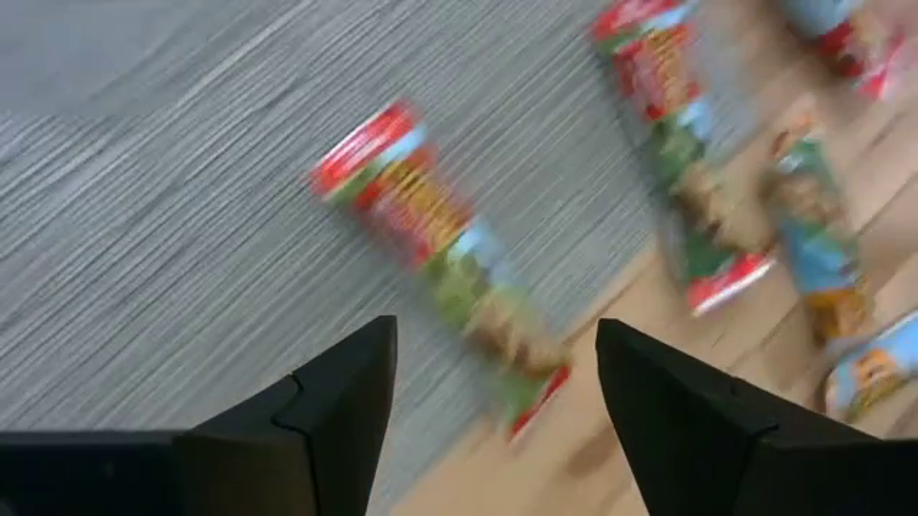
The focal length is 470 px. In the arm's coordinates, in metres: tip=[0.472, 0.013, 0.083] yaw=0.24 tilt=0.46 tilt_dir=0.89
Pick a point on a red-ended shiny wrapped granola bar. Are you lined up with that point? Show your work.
Red-ended shiny wrapped granola bar: at (438, 265)
Spot straight below the gripper: (434, 307)
Gap right in the image ≈ 0.000 m
Gap up in the image ≈ 0.016 m
Image right, in the arm's axes = (cos(yaw), sin(yaw)) = (cos(0.24), sin(0.24)) = (0.971, 0.238)
Image up, in the arm's axes = (-sin(yaw), cos(yaw)) = (-0.238, 0.971)
Move = gap right × image right + gap up × image up = 0.000 × (0.971, 0.238) + 0.016 × (-0.238, 0.971) = (-0.004, 0.016) m
New position = tip + move = (0.472, 0.013) + (-0.004, 0.016) = (0.468, 0.029) m
Length of the move = √((-0.004)² + 0.016²) = 0.016 m
Lined up (within 0.02 m)? 0.016 < 0.02, so yes
